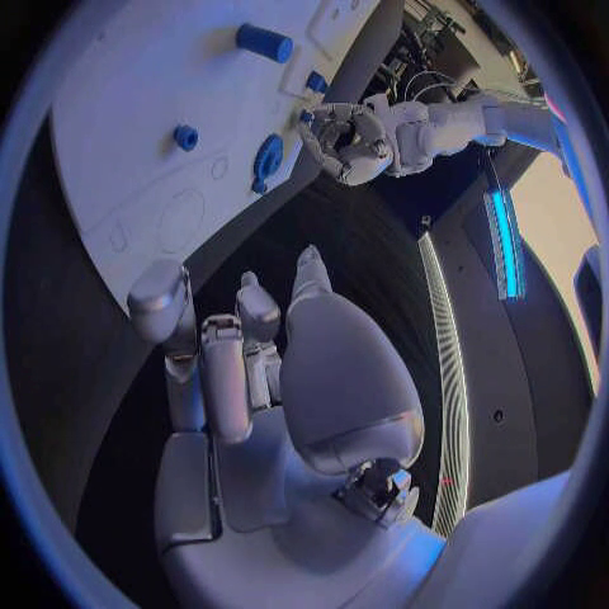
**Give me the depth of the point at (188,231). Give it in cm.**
roughly 17.0 cm

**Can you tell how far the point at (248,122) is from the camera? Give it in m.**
roughly 0.145 m

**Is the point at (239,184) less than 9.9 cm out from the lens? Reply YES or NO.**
NO

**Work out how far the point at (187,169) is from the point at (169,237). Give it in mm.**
roughly 62 mm

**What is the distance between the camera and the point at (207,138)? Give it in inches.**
roughly 4.5 in

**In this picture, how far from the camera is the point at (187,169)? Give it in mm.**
roughly 117 mm

